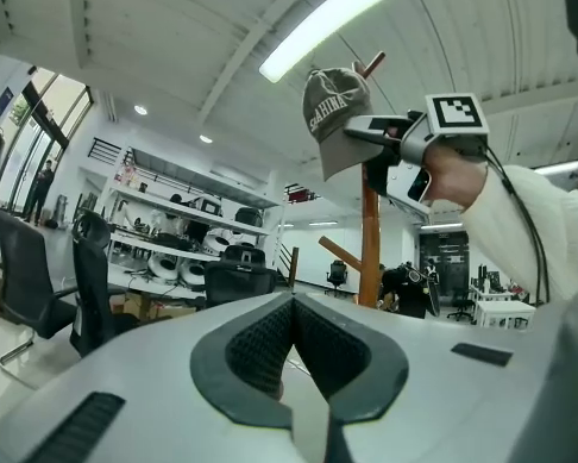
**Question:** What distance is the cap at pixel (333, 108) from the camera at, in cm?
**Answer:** 23.0

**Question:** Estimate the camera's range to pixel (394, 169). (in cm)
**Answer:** 19.4

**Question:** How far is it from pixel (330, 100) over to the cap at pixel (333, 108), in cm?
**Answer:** 1.9

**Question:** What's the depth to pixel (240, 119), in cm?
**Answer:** 206.4

